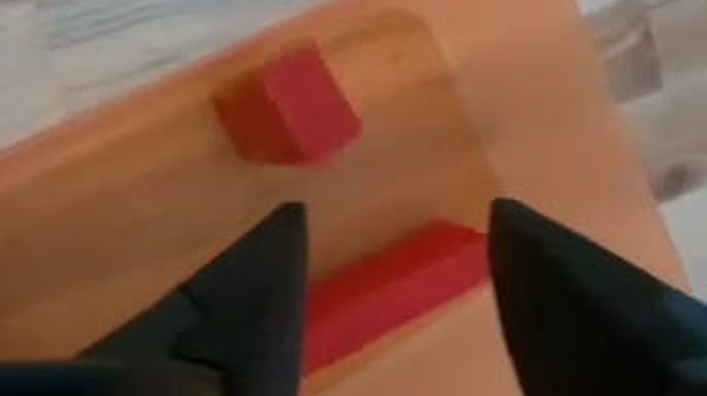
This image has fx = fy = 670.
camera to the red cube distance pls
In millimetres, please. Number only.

178

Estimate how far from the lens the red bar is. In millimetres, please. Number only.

201

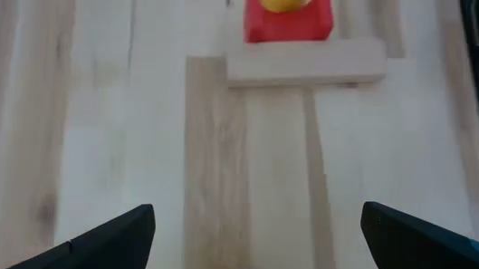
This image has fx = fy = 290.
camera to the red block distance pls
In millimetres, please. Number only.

217

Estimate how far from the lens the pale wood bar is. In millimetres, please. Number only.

220

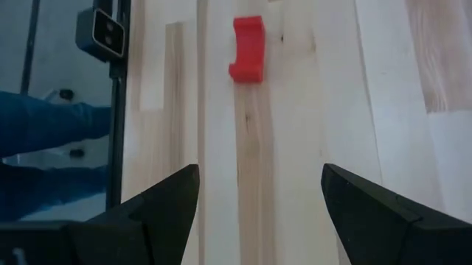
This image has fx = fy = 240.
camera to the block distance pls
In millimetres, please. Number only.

251

